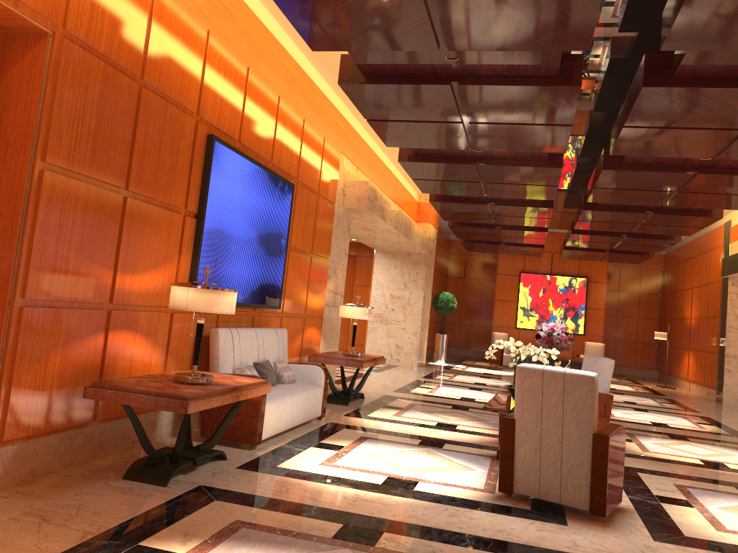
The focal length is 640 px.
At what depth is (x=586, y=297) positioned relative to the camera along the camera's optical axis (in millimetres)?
18947

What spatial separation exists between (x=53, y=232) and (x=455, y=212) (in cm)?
942

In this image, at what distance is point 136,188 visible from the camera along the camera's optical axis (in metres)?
4.57

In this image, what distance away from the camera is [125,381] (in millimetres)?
4123

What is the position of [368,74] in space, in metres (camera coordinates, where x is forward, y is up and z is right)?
(5.87, 1.62, 0.00)

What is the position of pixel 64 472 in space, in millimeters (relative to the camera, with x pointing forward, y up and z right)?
(4068, -1414, -1940)

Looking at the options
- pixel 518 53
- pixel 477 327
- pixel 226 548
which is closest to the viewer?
pixel 226 548

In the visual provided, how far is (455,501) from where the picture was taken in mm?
4314

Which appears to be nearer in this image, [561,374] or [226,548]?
[226,548]

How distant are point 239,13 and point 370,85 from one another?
4.59 feet

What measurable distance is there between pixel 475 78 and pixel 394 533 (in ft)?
12.5

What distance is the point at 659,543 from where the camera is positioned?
12.7 feet

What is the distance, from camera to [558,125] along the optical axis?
6.51m

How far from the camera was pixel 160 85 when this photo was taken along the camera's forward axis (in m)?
4.75

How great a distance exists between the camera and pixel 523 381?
175 inches

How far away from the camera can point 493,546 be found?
3.52 m

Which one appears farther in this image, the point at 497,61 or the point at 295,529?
the point at 497,61

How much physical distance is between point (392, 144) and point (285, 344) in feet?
9.21

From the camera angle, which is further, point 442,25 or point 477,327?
point 477,327

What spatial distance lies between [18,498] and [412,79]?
4.35m

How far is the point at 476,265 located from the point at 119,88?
18624 millimetres

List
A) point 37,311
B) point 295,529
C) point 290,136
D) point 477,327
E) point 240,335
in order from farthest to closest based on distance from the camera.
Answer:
point 477,327 → point 290,136 → point 240,335 → point 37,311 → point 295,529

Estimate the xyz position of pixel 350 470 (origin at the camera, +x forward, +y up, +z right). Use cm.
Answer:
(486, -167, -14)
